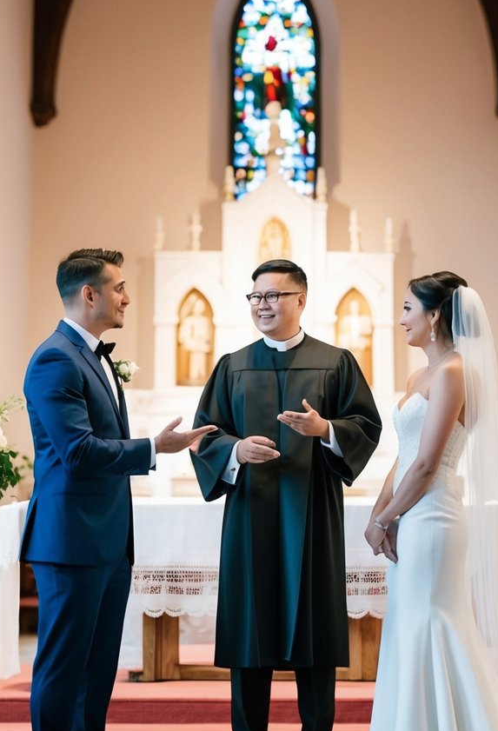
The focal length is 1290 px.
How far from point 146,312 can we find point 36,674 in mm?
6878

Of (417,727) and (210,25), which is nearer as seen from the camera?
(417,727)

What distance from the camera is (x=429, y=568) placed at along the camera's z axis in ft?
13.9

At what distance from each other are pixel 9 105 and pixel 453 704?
7372 mm

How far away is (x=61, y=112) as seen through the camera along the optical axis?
435 inches

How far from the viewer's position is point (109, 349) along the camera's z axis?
434 cm

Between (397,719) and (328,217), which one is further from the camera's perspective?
(328,217)

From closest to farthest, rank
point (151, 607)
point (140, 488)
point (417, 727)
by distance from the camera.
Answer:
point (417, 727) → point (151, 607) → point (140, 488)

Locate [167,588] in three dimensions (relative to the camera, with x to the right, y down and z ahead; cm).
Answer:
(-37, 100, 585)

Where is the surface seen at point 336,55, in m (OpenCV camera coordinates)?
(0.77, -2.72, 11.21)

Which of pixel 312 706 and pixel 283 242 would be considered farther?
pixel 283 242

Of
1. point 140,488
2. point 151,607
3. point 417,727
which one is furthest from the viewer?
point 140,488

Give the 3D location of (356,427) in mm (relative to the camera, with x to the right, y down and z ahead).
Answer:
(376, 215, 4481)

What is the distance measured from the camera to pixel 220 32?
1137 cm

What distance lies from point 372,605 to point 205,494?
155cm

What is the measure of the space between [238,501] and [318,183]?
6224 millimetres

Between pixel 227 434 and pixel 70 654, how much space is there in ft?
3.37

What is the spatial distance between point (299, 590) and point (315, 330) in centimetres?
588

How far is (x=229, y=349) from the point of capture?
10201mm

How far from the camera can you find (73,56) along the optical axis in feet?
36.5

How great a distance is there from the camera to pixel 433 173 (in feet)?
35.9

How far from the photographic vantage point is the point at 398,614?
169 inches

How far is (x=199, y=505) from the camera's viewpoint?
5.96m
